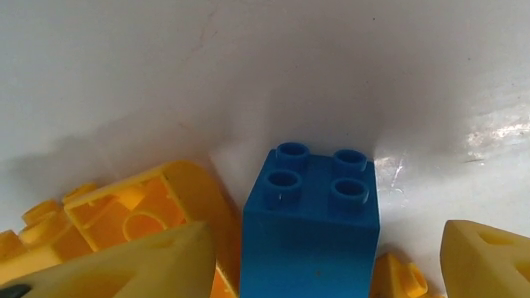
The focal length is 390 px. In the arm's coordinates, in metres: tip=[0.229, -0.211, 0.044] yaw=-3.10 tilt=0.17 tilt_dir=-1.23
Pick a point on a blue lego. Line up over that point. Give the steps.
Blue lego: pixel (310, 241)
Going straight down, the gripper lands at: (327, 241)
Gap right in the picture ≈ -0.003 m
Gap up in the picture ≈ 0.004 m
Picture right, in the arm's axes = (cos(yaw), sin(yaw)) = (cos(-3.10), sin(-3.10)) = (-0.999, -0.042)
Picture up, in the arm's axes = (-sin(yaw), cos(yaw)) = (0.042, -0.999)
Move = gap right × picture right + gap up × picture up = -0.003 × (-0.999, -0.042) + 0.004 × (0.042, -0.999) = (0.003, -0.004) m
New position = tip + move = (0.229, -0.211) + (0.003, -0.004) = (0.232, -0.215) m
Distance to move = √(0.003² + (-0.004)²) = 0.005 m
Lined up already (within 0.02 m)? 0.005 < 0.02, so yes
